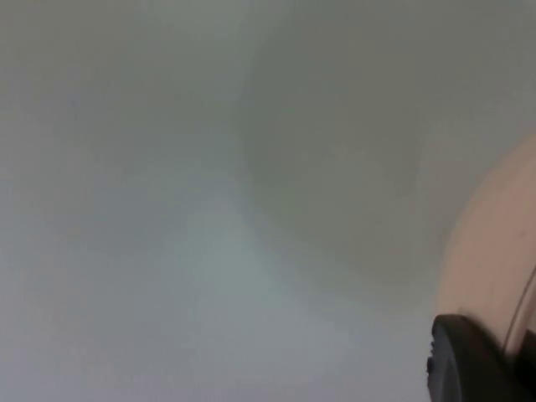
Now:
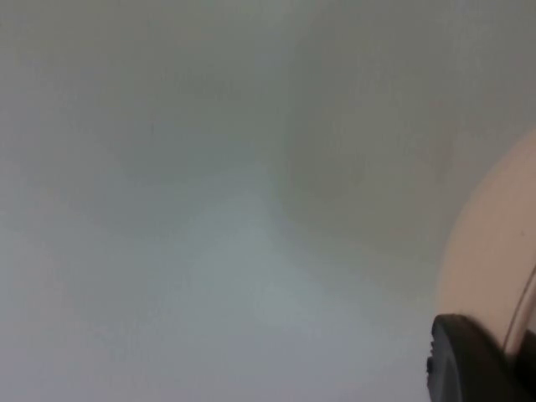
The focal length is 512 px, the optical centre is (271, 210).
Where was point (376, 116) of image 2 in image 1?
[320, 72]
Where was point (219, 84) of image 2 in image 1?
[145, 61]
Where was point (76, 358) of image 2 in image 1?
[48, 371]
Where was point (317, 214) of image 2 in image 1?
[276, 185]
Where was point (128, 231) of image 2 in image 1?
[76, 233]
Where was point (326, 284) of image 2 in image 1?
[297, 255]
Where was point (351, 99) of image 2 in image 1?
[290, 57]
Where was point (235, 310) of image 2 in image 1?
[206, 296]
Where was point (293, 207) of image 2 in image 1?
[249, 181]
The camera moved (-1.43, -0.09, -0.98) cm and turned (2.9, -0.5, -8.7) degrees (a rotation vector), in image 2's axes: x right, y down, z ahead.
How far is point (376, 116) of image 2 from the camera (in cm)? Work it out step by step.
In image 1: (320, 72)
Lens distortion: small
Without the rotation = (320, 72) rotated by (-2.9, 0.5, 8.7) degrees = (342, 108)
Shift in x = 342 - 376 = -34 px
Pixels from centre = 342 - 271 = 71 px
Depth = (focal length * move right - pixels from centre * move ahead) / shift = (512 * (-1.43) - 71 * (-0.98)) / (-34) = (-732.16 - (-69.58)) / (-34) = -662.58 / (-34) = 19.5 cm
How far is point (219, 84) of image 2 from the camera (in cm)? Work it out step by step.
In image 1: (145, 61)
Lens distortion: small
Without the rotation = (145, 61) rotated by (-2.9, 0.5, 8.7) degrees = (173, 72)
Shift in x = 173 - 219 = -46 px
Pixels from centre = 173 - 271 = -98 px
Depth = (focal length * move right - pixels from centre * move ahead) / shift = (512 * (-1.43) - (-98) * (-0.98)) / (-46) = (-732.16 - 96.04) / (-46) = -828.2 / (-46) = 18.0 cm
